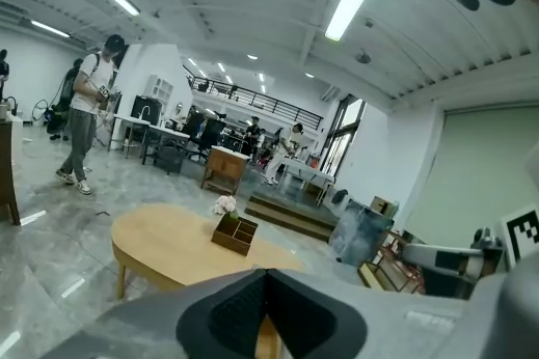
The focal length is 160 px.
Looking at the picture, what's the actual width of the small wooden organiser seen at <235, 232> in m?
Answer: 0.195
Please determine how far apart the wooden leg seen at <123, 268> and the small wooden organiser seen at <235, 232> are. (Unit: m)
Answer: 0.592
